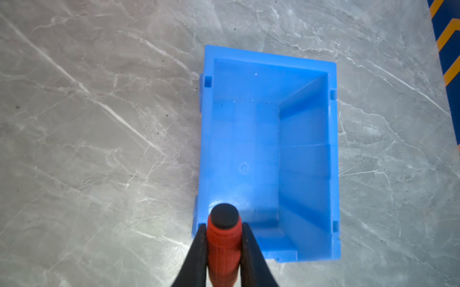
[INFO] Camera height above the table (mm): 272
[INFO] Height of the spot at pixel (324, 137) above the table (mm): 108
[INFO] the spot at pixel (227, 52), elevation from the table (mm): 113
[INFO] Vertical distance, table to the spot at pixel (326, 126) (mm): 111
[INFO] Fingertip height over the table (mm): 176
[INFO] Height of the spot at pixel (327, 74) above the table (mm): 114
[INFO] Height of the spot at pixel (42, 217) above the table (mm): 0
